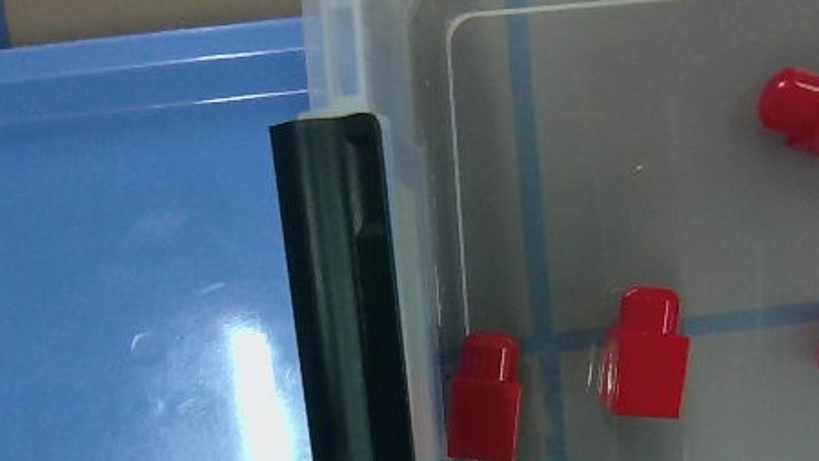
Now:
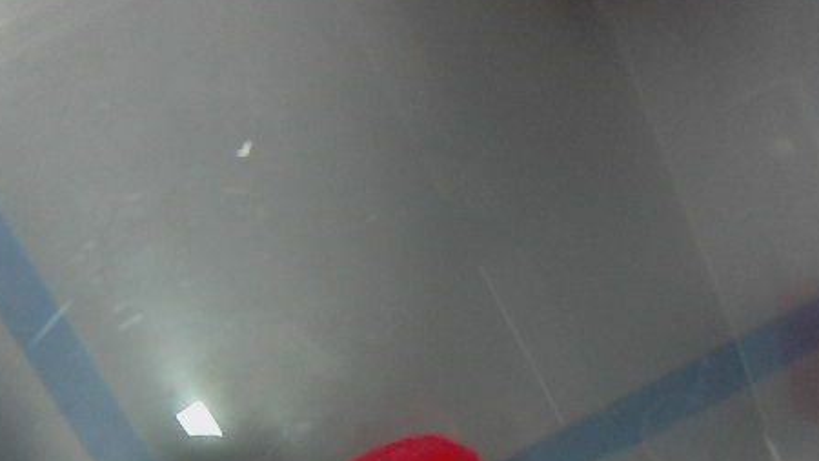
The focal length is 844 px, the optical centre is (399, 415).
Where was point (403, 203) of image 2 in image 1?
[675, 208]
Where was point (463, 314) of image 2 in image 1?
[679, 257]
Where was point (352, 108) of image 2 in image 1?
[671, 169]
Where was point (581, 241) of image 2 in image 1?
[732, 247]
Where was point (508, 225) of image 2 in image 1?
[709, 231]
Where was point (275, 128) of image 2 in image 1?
[642, 166]
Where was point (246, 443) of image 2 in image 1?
[582, 274]
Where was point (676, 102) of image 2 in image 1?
[784, 210]
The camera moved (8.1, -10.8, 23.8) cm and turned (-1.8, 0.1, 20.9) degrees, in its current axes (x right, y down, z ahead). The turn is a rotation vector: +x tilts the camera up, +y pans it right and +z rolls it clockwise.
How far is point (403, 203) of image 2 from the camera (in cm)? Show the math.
Same point in image 1: (675, 208)
Lens distortion: small
Without the rotation = (675, 208) rotated by (1.8, -0.1, -20.9) degrees = (578, 95)
Parallax in x = 578 - 403 = 175 px
Pixels from centre = 578 - 399 = 179 px
Depth = (focal length * move right - pixels from centre * move ahead) / parallax = (844 * 8.1 - 179 * 23.8) / 175 = (6836.4 - 4260.2) / 175 = 2576.2 / 175 = 14.7 cm
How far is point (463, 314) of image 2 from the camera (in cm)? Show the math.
Same point in image 1: (679, 257)
Lens distortion: small
Without the rotation = (679, 257) rotated by (1.8, -0.1, -20.9) degrees = (600, 140)
Parallax in y = 140 - 314 = -174 px
Pixels from centre = 140 - 415 = -275 px
Depth = (focal length * move down - pixels from centre * move ahead) / parallax = (844 * (-10.8) - (-275) * 23.8) / (-174) = (-9115.2 - (-6545)) / (-174) = -2570.2 / (-174) = 14.8 cm
